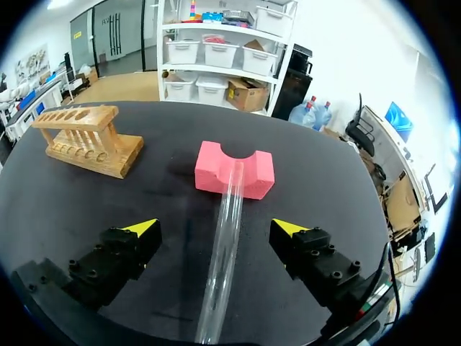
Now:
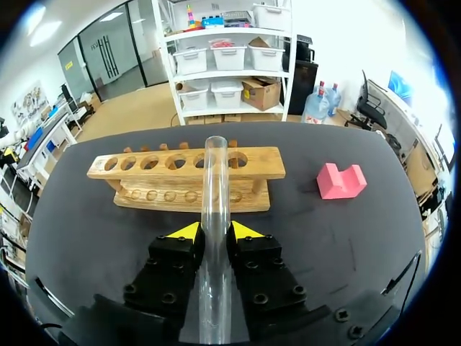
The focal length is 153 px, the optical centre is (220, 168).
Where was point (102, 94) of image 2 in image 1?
[102, 69]
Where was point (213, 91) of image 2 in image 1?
[197, 84]
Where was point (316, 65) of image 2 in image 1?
[310, 79]
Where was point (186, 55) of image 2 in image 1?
[178, 45]
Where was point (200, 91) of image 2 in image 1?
[185, 83]
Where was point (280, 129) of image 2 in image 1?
[198, 110]
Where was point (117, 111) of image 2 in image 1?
[109, 89]
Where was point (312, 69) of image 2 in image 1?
[305, 82]
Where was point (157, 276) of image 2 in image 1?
on the gripper
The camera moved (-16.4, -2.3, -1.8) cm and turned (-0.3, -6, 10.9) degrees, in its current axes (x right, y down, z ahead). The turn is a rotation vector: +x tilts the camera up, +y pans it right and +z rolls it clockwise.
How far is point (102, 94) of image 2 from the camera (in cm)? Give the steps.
In image 1: (102, 69)
Lens distortion: too large to triangulate
Estimated depth ≈ 270.8 cm
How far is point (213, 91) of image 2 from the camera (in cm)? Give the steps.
In image 1: (197, 84)
Lens distortion: too large to triangulate
Estimated depth ≈ 131.4 cm
